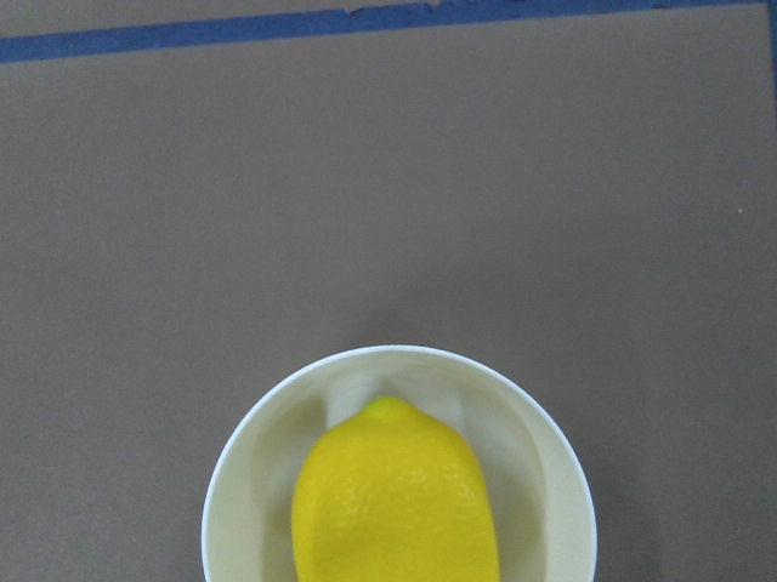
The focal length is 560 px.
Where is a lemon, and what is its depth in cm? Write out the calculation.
Pixel: (390, 506)
Endpoints: (295, 489), (485, 489)
Span in pixels = 485 - 295 = 190 px
Physical span ≈ 6.0 cm
Depth = focal length × physical span / span in pixels = 560 × 6.0 / 190 = 17.7 cm
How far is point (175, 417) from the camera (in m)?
0.219
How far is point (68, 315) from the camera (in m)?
0.220
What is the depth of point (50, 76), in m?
0.220
